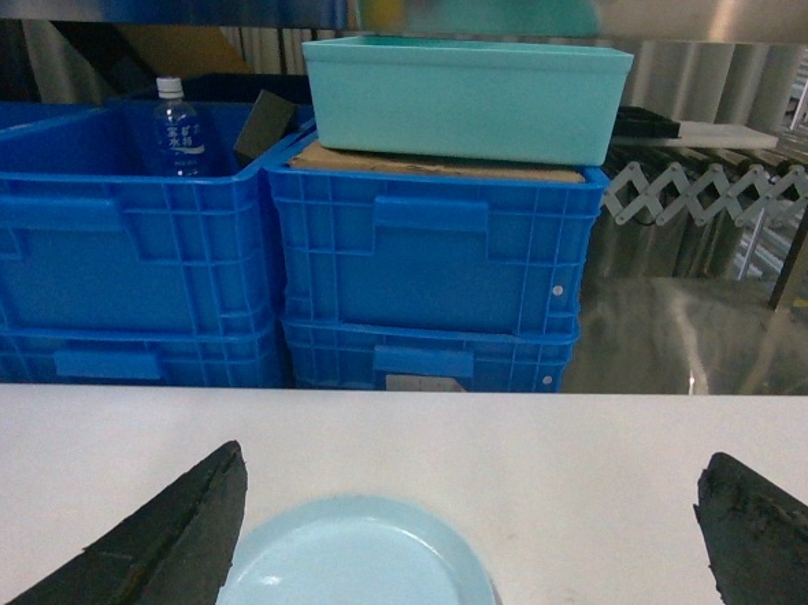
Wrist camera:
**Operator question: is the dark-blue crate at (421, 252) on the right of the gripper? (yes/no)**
No.

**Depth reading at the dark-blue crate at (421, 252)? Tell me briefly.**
Roughly 52.2 cm from the viewpoint.

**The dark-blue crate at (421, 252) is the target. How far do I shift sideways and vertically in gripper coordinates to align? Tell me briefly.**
You'd move 1.8 cm to the left and 11.8 cm down.

